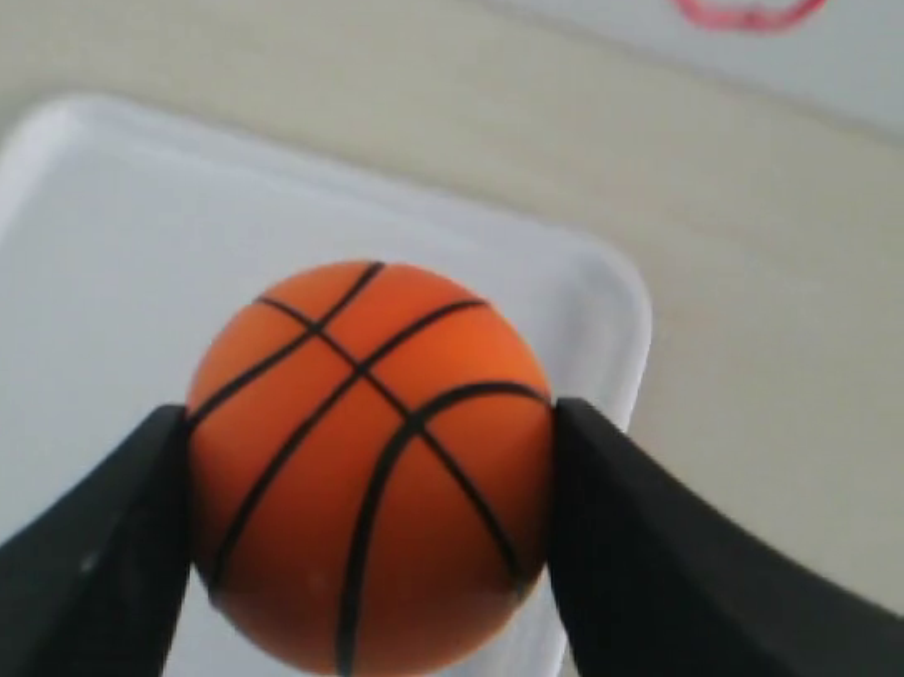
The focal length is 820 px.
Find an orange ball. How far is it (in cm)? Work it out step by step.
Position in the image: (373, 415)
Endpoints: (192, 468), (550, 468)
Size in the image = 550 - 192 = 358 px
Physical size ~ 4.6 cm
Depth = focal length * physical size / size in the image = 820 * 4.6 / 358 = 10.5 cm
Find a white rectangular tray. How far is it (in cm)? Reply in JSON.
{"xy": [122, 227], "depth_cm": 30.9}
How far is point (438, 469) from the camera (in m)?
0.10
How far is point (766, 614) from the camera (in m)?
0.07
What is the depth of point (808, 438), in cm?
23.8
